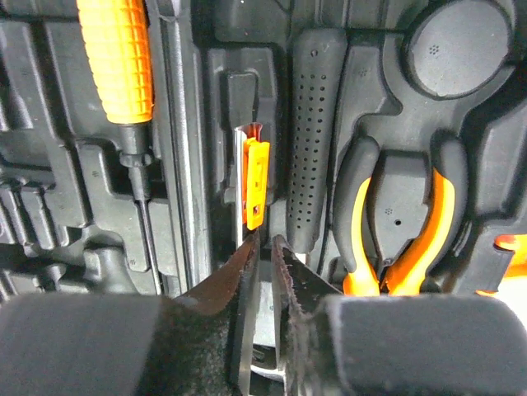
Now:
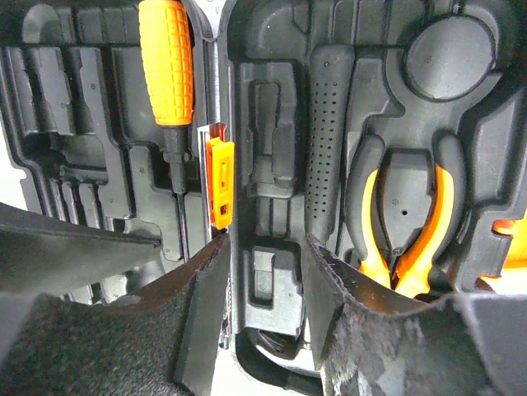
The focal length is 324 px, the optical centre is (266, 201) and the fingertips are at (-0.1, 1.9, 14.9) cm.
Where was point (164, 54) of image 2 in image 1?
[112, 36]
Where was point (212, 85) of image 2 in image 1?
[174, 76]
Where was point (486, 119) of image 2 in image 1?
[496, 122]
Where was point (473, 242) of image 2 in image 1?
[473, 256]
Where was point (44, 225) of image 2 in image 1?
out of view
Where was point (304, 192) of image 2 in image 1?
[286, 199]
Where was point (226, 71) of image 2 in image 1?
[190, 58]
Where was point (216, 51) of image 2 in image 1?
[178, 34]
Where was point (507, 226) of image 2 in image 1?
[510, 241]
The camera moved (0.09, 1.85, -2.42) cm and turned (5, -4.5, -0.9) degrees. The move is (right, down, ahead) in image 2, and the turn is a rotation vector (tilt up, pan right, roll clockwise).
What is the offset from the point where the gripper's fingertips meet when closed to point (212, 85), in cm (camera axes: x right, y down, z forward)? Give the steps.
Same point in image 1: (174, 76)
Lens distortion: small
Without the rotation = (174, 76) rotated by (-5, 4.5, 0.9) degrees = (205, 108)
Disparity in y = 108 − 85 = 23 px
Pixels from centre = 108 − 201 = -93 px
Depth = (focal length × move down − pixels from centre × move ahead) ÷ disparity = (324 × 1.85 − (-93) × (-2.42)) ÷ 23 = (599.4 − 225.06) ÷ 23 = 374.34 ÷ 23 = 16.3 cm
Right of the camera = (x − centre x) × depth ÷ focal length = (212 − 266) × 16.3 ÷ 324 = -2.7 cm
Down from the camera = (y − centre y) × depth ÷ focal length = (85 − 201) × 16.3 ÷ 324 = -5.8 cm
Offset = (right, down, depth) − fingertips = (-2.7, -5.8, 16.3) − (-0.1, 1.9, 14.9) = (-2.6, -7.7, 1.4) cm
Would the fingertips close on that exact spot? no
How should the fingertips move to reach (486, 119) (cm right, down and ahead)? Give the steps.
Same point in image 1: (496, 122)
Lens distortion: small
Without the rotation = (496, 122) rotated by (-5, 4.5, 0.9) degrees = (533, 151)
Disparity in x = 533 − 486 = 47 px
Pixels from centre = 533 − 266 = 267 px
Depth = (focal length × move right − pixels from centre × move ahead) ÷ disparity = (324 × 0.09 − 267 × (-2.42)) ÷ 47 = (29.16 − (-646.14)) ÷ 47 = 675.3 ÷ 47 = 14.4 cm
Right of the camera = (x − centre x) × depth ÷ focal length = (486 − 266) × 14.4 ÷ 324 = 9.8 cm
Down from the camera = (y − centre y) × depth ÷ focal length = (119 − 201) × 14.4 ÷ 324 = -3.6 cm
Offset = (right, down, depth) − fingertips = (9.8, -3.6, 14.4) − (-0.1, 1.9, 14.9) = (9.9, -5.5, -0.5) cm
Would the fingertips close on that exact spot? no
